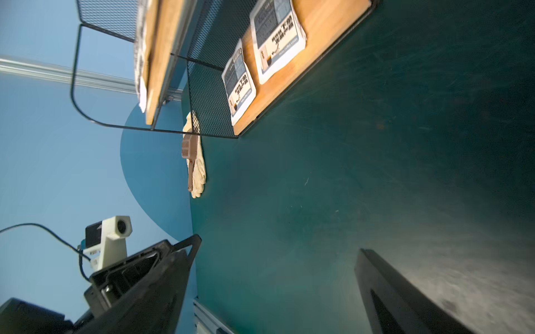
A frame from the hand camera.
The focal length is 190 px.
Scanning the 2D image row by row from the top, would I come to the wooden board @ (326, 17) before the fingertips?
Yes.

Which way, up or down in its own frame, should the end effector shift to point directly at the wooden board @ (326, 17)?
Go up.

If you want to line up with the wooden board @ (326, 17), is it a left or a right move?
Pretty sure it's right.

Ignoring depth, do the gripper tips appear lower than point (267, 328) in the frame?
No.

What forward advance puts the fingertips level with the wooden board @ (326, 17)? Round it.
Roughly 0.20m ahead of the tips.

